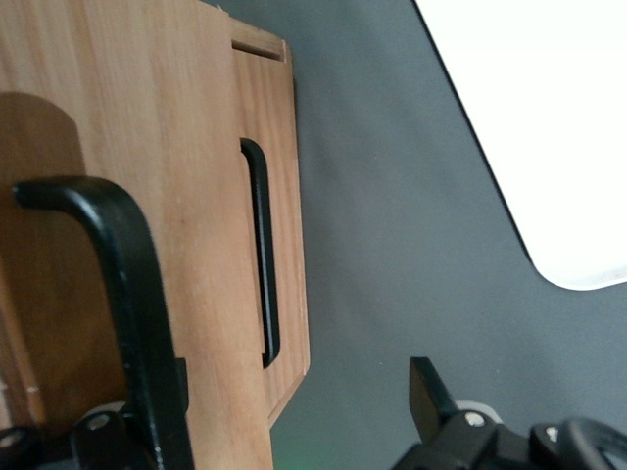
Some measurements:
Prompt: Quick check: how far is the spot at pixel (66, 135) from the spot at pixel (252, 395) (cm)? A rough figure will do. Leave out the unit.
Response: 15

Prompt: From the camera's point of view, is the spot at pixel (381, 412) more than 100 centimeters away? Return a boolean.
Response: false

Prompt: Estimate how far from the lens the spot at pixel (252, 395) is. (Unit: cm) A rough figure will do. Leave out the unit.
Response: 20

Prompt: Between the spot at pixel (173, 96) and the spot at pixel (315, 169), which is nearer the lens?
Response: spot at pixel (173, 96)

Prompt: What's the depth to the spot at pixel (66, 135) (cm)? A rough figure will do. Leave out the unit.
Response: 12

Prompt: Guess how far the spot at pixel (299, 46) is from the lens. (Unit: cm) A rough figure will do. Leave out the unit.
Response: 34

Prompt: Please report the distance between the lens and the spot at pixel (429, 221). (Unit: cm) A rough figure will do. Leave out the unit.
Response: 34

Prompt: How far apart are the spot at pixel (381, 412) and the spot at pixel (173, 96) in real space, point to point (cm)? A rough figure will do. Leave out the unit.
Response: 39

